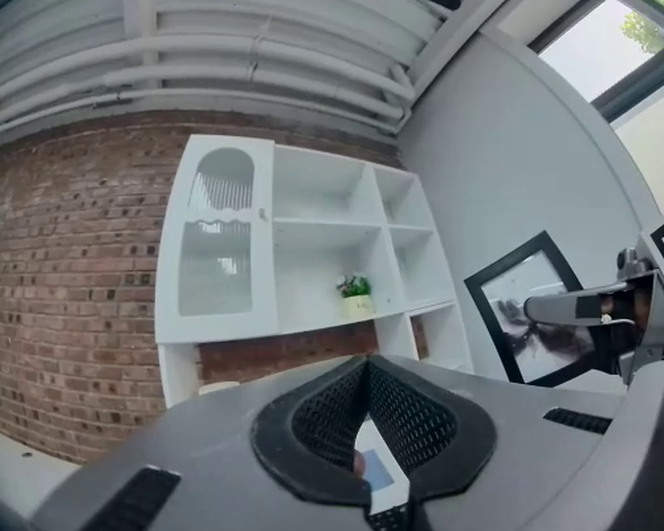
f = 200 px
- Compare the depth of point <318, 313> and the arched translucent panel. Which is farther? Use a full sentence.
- Of point <318, 313> and the arched translucent panel, the one farther from the camera is point <318, 313>.
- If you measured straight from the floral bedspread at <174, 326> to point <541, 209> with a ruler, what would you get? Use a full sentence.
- I don't see any floral bedspread in this image.
